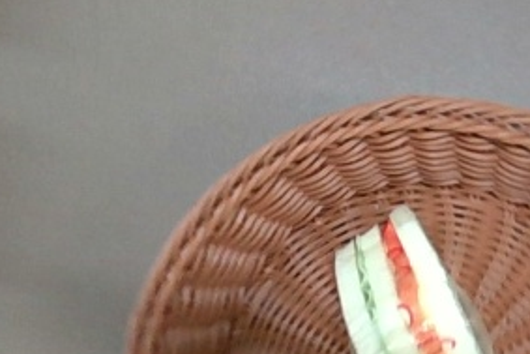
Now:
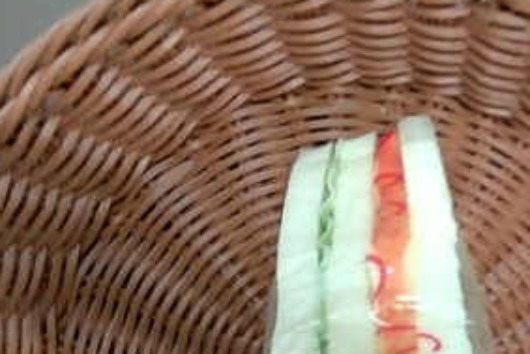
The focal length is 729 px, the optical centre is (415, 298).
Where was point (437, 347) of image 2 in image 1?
[453, 344]
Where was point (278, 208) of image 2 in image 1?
[334, 292]
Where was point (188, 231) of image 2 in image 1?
[282, 324]
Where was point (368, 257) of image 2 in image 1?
[398, 306]
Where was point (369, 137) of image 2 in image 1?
[375, 229]
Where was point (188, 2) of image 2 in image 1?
[245, 194]
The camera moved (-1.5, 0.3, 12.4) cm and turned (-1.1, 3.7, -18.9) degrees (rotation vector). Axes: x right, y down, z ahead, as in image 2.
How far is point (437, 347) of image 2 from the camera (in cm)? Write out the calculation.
In image 1: (453, 344)
Lens distortion: small
Corrected for the turn = (453, 344) rotated by (1.1, -3.7, 18.9) degrees = (392, 332)
Disparity in x = 392 - 437 = -45 px
Pixels from centre = 392 - 415 = -23 px
Depth = (focal length * move right - pixels from centre * move ahead) / disparity = (729 * (-1.5) - (-23) * 12.4) / (-45) = (-1093.5 - (-285.2)) / (-45) = -808.3 / (-45) = 18.0 cm
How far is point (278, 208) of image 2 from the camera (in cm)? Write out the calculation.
In image 1: (334, 292)
Lens distortion: small
Corrected for the turn = (334, 292) rotated by (1.1, -3.7, 18.9) degrees = (295, 244)
Disparity in y = 244 - 208 = 36 px
Pixels from centre = 244 - 298 = -54 px
Depth = (focal length * move down - pixels from centre * move ahead) / disparity = (729 * 0.3 - (-54) * 12.4) / 36 = (218.7 - (-669.6)) / 36 = 888.3 / 36 = 24.7 cm
